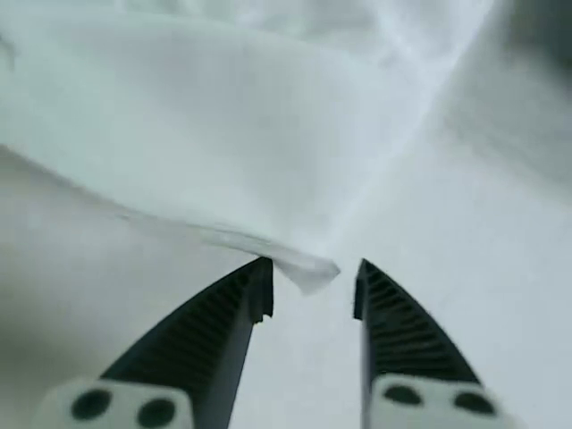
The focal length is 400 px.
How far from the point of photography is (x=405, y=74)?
155 millimetres

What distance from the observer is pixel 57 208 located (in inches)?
6.07

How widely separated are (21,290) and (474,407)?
16.5 centimetres

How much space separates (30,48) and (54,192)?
0.169 feet

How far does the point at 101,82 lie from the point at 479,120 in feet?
0.474

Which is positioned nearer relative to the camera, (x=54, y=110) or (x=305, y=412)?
(x=54, y=110)

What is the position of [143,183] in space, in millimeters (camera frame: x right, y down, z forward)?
(-58, -12, 155)

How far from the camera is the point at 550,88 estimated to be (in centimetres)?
16.1

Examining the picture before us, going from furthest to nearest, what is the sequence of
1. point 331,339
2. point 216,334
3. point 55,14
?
point 331,339
point 55,14
point 216,334

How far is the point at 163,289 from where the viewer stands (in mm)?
164

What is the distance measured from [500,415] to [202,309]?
0.232 ft

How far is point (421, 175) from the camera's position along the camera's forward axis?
0.164 m

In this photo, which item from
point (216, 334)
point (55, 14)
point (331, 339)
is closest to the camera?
point (216, 334)

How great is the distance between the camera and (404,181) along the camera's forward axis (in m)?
0.164

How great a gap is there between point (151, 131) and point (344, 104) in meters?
0.074

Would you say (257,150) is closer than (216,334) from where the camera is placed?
No

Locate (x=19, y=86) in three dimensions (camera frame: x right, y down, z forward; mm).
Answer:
(-98, -46, 144)

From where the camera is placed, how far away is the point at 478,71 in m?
0.157

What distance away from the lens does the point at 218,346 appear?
0.093 metres

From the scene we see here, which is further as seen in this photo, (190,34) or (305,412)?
(305,412)

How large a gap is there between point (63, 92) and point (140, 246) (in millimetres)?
62

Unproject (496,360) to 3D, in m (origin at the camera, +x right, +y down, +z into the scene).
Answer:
(0.092, 0.067, 0.185)

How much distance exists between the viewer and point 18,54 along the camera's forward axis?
142mm
